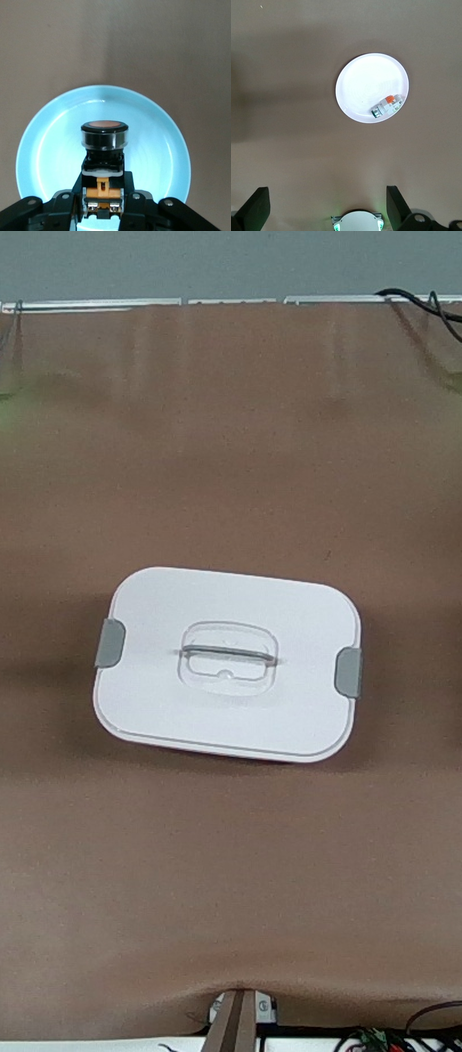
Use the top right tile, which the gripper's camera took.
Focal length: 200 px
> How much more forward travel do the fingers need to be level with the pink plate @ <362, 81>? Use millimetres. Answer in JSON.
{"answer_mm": 353}
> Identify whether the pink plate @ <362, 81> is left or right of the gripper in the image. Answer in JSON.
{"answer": "right"}
